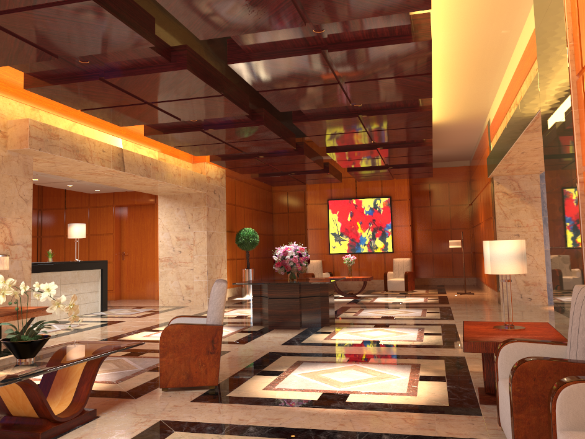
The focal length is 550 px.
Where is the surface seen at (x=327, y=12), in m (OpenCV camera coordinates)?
(0.30, -1.80, 4.72)

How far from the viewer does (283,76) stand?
643 cm

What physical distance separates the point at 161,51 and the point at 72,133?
10.7 ft

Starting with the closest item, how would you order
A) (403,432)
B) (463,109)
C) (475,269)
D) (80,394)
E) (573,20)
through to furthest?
1. (403,432)
2. (80,394)
3. (573,20)
4. (463,109)
5. (475,269)

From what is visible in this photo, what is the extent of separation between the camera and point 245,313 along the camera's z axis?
1129 centimetres

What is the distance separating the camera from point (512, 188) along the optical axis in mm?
11722

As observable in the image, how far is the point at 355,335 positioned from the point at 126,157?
5189 millimetres

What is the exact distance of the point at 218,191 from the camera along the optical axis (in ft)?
46.6

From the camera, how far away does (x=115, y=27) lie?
4.90 m

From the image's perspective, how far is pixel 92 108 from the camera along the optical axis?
7.64 meters

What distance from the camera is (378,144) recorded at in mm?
11206

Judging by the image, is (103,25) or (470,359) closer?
(103,25)

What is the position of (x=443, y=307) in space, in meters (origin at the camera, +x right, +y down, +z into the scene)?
(3.15, 1.83, 11.57)

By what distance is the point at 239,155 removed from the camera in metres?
12.0

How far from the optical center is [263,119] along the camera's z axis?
29.2ft

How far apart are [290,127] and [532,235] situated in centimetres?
582

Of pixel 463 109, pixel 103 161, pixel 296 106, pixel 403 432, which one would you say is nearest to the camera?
pixel 403 432

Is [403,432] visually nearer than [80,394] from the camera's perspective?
Yes

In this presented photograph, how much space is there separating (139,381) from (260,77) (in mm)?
3592

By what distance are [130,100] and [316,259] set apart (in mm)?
11044

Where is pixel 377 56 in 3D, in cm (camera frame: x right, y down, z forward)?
(91, -175, 584)

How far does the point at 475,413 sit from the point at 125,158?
7.72m

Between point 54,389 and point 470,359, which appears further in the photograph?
point 470,359
